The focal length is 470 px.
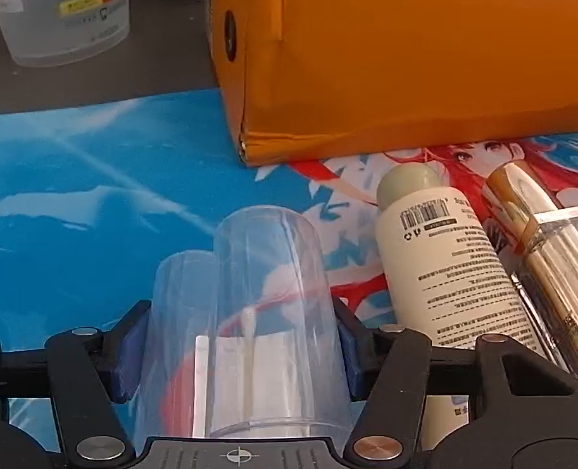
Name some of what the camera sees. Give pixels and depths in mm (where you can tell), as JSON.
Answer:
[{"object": "rectangular orange cardboard box", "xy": [430, 37], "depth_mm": 198}, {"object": "clear plastic cylinder", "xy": [272, 316]}]

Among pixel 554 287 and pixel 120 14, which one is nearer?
pixel 554 287

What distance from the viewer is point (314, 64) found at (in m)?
0.197

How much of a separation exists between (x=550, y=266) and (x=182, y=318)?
13.3 centimetres

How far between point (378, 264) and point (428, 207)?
0.125 feet

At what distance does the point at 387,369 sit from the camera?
87 mm

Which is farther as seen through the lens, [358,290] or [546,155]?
[546,155]

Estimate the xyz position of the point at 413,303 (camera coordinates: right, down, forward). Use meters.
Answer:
(0.042, 0.023, 0.155)

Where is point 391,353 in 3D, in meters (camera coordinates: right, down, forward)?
(0.021, 0.024, 0.093)

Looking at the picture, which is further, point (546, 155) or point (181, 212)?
point (546, 155)

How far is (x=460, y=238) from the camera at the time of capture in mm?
159

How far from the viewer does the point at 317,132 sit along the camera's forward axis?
224 mm

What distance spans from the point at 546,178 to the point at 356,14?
0.144 metres

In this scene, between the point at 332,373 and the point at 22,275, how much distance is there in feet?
0.468

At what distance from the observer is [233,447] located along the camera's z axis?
0.063m

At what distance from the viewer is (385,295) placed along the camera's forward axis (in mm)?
183

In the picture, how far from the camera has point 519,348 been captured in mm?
91

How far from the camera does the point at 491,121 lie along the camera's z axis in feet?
0.806
